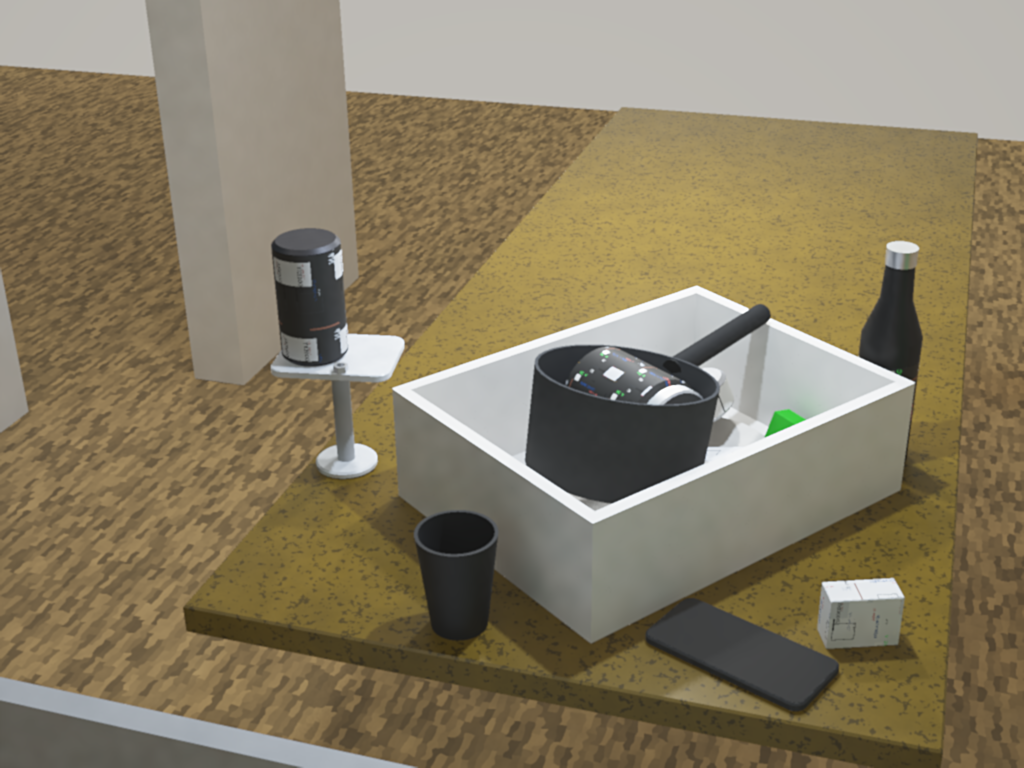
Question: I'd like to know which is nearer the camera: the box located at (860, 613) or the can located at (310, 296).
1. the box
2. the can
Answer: 1. the box

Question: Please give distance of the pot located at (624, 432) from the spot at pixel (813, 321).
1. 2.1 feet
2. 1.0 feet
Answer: 1. 2.1 feet

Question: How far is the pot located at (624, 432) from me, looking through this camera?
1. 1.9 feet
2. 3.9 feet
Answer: 2. 3.9 feet

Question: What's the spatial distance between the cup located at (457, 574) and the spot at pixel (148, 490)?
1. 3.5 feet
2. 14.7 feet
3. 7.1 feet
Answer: 3. 7.1 feet

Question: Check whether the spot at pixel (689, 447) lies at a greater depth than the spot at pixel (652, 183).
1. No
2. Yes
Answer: 1. No

